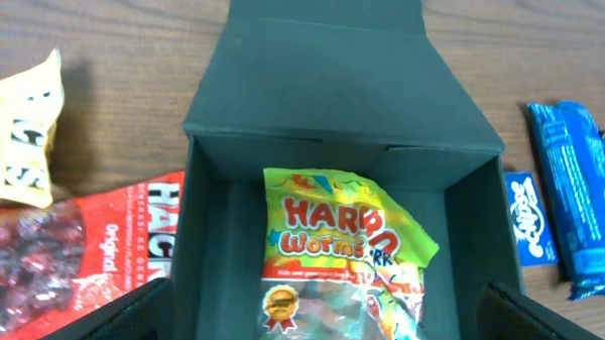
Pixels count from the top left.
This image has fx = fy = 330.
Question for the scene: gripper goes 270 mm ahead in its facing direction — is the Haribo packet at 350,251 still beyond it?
No

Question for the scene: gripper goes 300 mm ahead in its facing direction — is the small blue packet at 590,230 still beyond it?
No

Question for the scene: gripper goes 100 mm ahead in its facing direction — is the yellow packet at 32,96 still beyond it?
Yes

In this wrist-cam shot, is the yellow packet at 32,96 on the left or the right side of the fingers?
left

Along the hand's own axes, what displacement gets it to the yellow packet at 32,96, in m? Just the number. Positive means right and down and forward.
(-0.207, -0.026, 0.161)

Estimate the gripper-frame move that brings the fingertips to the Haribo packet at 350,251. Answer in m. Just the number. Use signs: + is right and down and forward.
(0.018, 0.071, 0.111)

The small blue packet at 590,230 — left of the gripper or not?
No

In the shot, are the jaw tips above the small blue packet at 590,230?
No

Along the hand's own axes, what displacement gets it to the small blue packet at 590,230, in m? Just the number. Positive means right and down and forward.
(0.208, 0.074, 0.141)

